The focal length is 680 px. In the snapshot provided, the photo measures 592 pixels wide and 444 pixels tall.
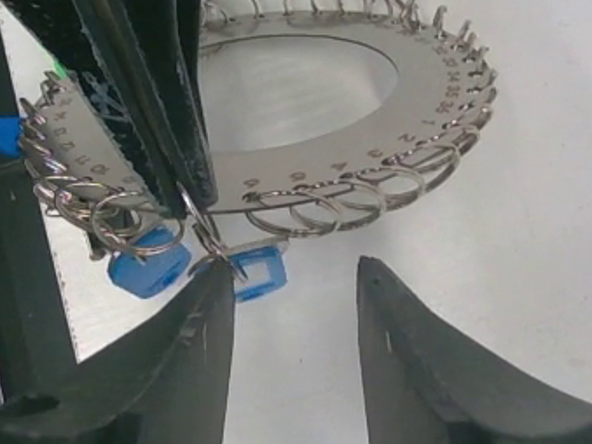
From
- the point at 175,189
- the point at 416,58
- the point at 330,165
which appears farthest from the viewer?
the point at 416,58

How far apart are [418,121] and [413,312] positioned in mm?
78

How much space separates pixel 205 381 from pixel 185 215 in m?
0.04

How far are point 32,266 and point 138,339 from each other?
0.17 meters

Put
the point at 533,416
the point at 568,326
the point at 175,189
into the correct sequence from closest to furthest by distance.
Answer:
the point at 533,416 < the point at 175,189 < the point at 568,326

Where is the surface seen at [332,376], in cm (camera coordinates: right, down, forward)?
(1.3, 5.4, 24.3)

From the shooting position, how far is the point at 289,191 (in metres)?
0.15

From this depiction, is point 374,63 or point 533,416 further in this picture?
point 374,63

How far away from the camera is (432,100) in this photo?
0.19 metres

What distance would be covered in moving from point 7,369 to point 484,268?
0.18 meters

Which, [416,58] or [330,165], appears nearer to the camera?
[330,165]

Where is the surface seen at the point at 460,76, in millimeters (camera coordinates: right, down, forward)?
(50, -44, 205)

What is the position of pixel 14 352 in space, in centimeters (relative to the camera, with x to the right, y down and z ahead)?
(-10.2, 4.7, 24.9)

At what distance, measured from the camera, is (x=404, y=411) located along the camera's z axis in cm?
9.3

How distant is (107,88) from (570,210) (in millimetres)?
188

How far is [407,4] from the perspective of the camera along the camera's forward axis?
260 mm

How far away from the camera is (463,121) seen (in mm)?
176

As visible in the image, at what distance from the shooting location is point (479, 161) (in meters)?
0.25

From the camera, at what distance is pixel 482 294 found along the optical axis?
245 mm

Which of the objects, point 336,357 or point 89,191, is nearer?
point 89,191

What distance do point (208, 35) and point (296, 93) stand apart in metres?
0.04

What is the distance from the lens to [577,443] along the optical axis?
4.1 cm

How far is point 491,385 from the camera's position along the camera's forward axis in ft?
0.27
